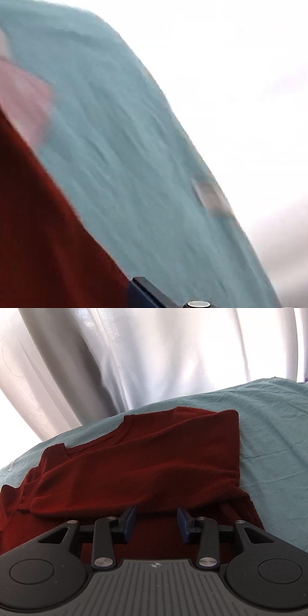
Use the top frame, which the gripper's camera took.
How far would I have to move to get from pixel (295, 238) to pixel (144, 25) in a straight line? Give it in centimeters. Number only. Answer: 33.3
Estimate the camera's range to pixel (245, 38). Give it in centimeters. Number only. Answer: 49.2
So how far away from us is pixel (295, 238) in this picture? Give it in centimeters. Number only. Answer: 49.1
Is pixel (278, 0) less than 20 centimeters out from the lens? Answer yes or no. Answer: no
Could you tell me how far apart pixel (278, 0) and pixel (259, 209) really are? Give it in centimeters. Number only. Answer: 25.6
Where along the depth axis is pixel (144, 25), counting from the camera? Give it in centimeters. Number only. Answer: 54.8
What's the depth to pixel (259, 209)? Give it in centimeters. Number only. Answer: 50.9
How far away from the viewer does pixel (135, 44) sit? Give it in centimeters. Number only. Answer: 55.5
